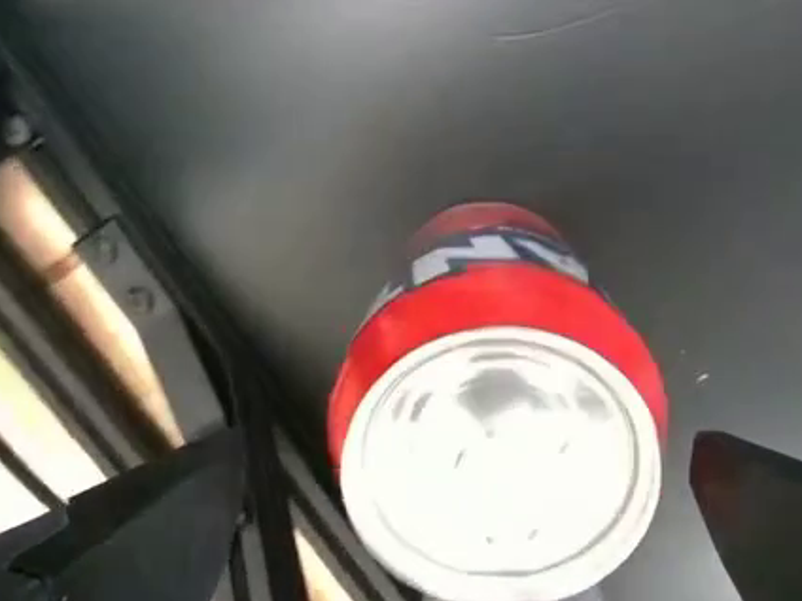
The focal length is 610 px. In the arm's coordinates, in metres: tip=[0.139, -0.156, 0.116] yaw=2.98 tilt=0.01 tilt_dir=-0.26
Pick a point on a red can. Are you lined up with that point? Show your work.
Red can: at (500, 450)
Where the gripper would land: (469, 453)
Error right in the image ≈ 0.006 m
Error up in the image ≈ 0.002 m
Image right, in the arm's axes = (cos(yaw), sin(yaw)) = (cos(2.98), sin(2.98)) = (-0.987, 0.161)
Image up, in the arm's axes = (-sin(yaw), cos(yaw)) = (-0.161, -0.987)
Move = error right · image right + error up · image up = 0.006 · (-0.987, 0.161) + 0.002 · (-0.161, -0.987) = (-0.006, -0.001) m
Target = tip + move = (0.139, -0.156) + (-0.006, -0.001) = (0.133, -0.157) m
Length of the move = √((-0.006)² + (-0.001)²) = 0.006 m
Lined up (within 0.02 m)? 0.006 < 0.02, so yes
